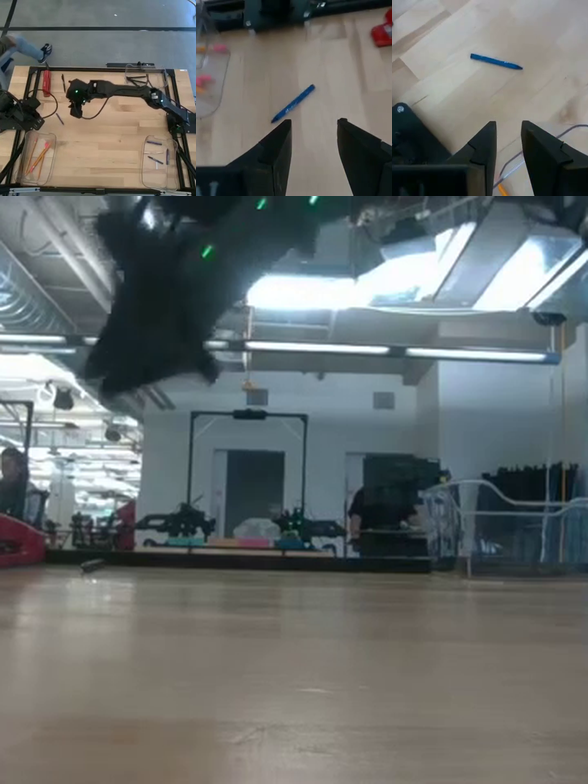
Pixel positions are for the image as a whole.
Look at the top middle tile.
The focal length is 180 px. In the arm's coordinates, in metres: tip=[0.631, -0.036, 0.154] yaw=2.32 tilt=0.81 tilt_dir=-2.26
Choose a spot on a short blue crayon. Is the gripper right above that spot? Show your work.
Short blue crayon: at (293, 103)
Spot straight below the gripper: (324, 157)
Gap right in the image ≈ -0.044 m
Gap up in the image ≈ 0.080 m
Image right, in the arm's axes = (cos(yaw), sin(yaw)) = (cos(2.32), sin(2.32)) = (-0.681, 0.732)
Image up, in the arm's axes = (-sin(yaw), cos(yaw)) = (-0.732, -0.681)
Move = gap right × image right + gap up × image up = -0.044 × (-0.681, 0.732) + 0.080 × (-0.732, -0.681) = (-0.029, -0.087) m
Target = tip + move = (0.631, -0.036) + (-0.029, -0.087) = (0.602, -0.123) m
Distance to move = √((-0.029)² + (-0.087)²) = 0.092 m
Lined up (within 0.02 m)? 0.092 ≥ 0.02, so no
